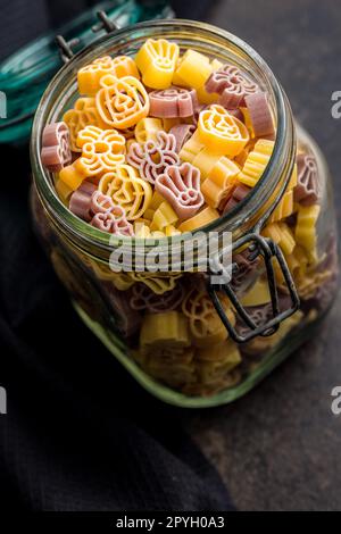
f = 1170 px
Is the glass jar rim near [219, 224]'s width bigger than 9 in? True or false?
false
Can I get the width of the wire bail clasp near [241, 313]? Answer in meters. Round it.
about 0.03 m
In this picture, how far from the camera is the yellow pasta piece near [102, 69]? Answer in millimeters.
about 433 mm
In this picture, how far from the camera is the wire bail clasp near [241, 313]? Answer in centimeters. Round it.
about 41 cm
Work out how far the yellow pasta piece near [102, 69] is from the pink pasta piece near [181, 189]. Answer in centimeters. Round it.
about 6 cm
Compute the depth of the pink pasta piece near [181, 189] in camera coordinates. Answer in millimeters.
about 407 mm
